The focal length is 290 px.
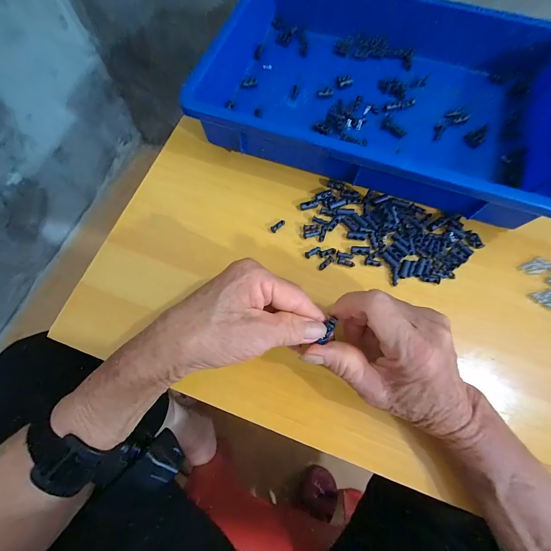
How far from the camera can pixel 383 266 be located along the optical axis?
0.935 feet

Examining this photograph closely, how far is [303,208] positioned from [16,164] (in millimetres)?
718

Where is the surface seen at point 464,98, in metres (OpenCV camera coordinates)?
(0.226, -0.212, 0.350)

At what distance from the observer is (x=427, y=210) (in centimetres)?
30.5

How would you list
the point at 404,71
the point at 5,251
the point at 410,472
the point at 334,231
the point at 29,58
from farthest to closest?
the point at 5,251 → the point at 29,58 → the point at 404,71 → the point at 334,231 → the point at 410,472

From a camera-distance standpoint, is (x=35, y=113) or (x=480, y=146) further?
(x=35, y=113)

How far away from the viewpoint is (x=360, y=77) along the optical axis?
359 millimetres

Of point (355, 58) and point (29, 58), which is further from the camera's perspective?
point (29, 58)

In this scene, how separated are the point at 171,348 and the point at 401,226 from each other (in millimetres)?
244

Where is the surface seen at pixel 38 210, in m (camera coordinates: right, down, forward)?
(-0.601, -0.165, 0.740)

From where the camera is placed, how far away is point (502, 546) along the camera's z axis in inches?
7.78

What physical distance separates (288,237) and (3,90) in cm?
68.2

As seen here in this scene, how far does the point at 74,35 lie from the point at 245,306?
0.83 meters

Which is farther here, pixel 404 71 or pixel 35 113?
pixel 35 113

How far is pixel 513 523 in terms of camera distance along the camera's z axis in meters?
0.19

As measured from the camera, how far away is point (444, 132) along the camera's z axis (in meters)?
0.34

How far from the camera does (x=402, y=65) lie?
36.9cm

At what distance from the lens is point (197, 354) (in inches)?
6.97

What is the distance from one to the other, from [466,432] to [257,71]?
424mm

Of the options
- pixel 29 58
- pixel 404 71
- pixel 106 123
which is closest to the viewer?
pixel 404 71

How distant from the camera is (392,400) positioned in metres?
0.20

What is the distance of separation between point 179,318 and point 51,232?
84.1 centimetres

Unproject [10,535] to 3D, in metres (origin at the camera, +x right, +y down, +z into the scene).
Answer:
(-0.165, 0.162, 0.181)
